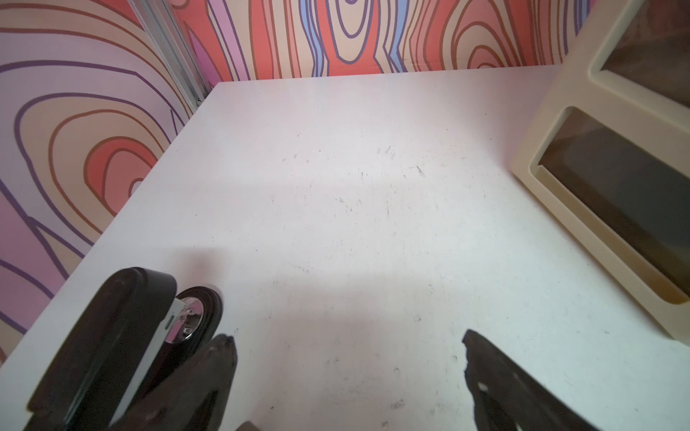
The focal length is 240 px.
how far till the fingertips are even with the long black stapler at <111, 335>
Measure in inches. Approx. 0.8 in
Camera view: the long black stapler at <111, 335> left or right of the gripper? Left
